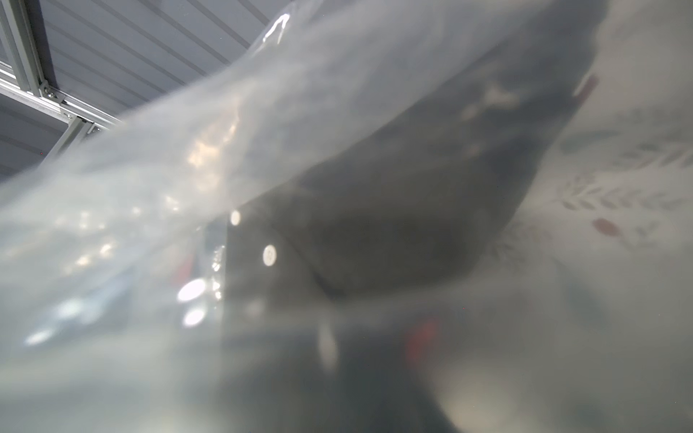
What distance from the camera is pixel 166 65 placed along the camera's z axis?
45.9 centimetres

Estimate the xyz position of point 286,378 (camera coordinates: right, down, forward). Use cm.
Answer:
(-2.6, 8.0, 12.6)

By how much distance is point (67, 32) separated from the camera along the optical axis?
1.399 ft

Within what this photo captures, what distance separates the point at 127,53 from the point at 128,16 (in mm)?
76

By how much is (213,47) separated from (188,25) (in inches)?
1.65

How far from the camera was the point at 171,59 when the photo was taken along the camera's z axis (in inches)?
17.53

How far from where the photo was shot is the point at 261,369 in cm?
10.2

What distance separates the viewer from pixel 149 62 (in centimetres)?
45.7

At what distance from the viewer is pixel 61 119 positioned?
0.56 m

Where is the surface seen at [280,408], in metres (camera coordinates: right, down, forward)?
(-0.020, 0.065, 0.086)

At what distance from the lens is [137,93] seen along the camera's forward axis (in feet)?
1.72

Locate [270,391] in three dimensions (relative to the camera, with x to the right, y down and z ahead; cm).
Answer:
(-1.9, 4.9, 7.1)

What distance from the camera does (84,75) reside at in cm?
50.3

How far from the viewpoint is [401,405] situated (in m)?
0.07
